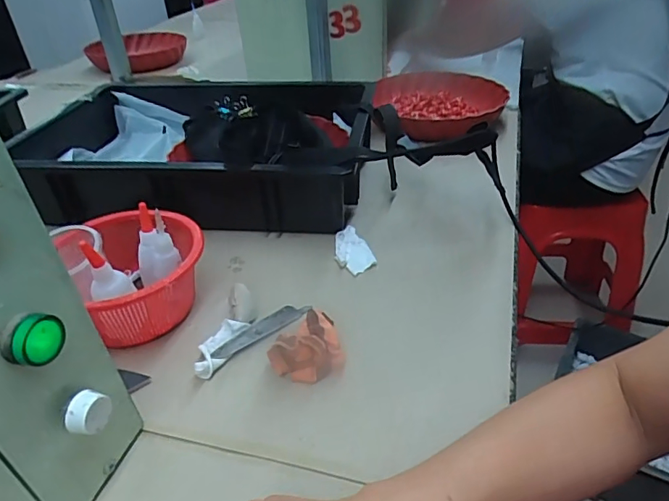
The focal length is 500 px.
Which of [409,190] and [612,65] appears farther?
[612,65]

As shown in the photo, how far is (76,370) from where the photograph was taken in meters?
0.32

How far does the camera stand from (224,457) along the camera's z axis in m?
0.37

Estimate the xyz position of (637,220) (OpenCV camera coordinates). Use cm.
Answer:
(66.0, -6.5, 106.9)

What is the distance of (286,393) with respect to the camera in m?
0.41

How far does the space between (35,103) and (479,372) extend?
1.19m

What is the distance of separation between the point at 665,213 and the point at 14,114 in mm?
1252

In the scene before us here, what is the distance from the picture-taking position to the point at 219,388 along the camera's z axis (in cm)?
41.9

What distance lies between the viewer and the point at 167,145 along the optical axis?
2.630ft

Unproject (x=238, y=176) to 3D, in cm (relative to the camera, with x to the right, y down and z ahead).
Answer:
(-10.5, -8.2, 55.8)

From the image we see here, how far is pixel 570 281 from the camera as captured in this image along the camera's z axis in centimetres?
150.8

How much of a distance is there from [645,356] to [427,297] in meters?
0.22

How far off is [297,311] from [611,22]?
833mm

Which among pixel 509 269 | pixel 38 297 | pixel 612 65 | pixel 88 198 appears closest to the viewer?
pixel 38 297

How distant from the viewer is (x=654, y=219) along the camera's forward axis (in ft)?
3.50

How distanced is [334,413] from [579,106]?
82.9cm

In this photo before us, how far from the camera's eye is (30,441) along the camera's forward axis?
29.5cm

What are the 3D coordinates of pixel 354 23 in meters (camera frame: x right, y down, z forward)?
(0.036, -0.412, 0.909)

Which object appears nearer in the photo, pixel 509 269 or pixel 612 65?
pixel 509 269

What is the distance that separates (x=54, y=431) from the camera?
12.25 inches

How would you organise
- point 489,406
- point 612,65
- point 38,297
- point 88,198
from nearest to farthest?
1. point 38,297
2. point 489,406
3. point 88,198
4. point 612,65

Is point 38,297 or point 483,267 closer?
point 38,297

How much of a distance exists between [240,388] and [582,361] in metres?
1.04
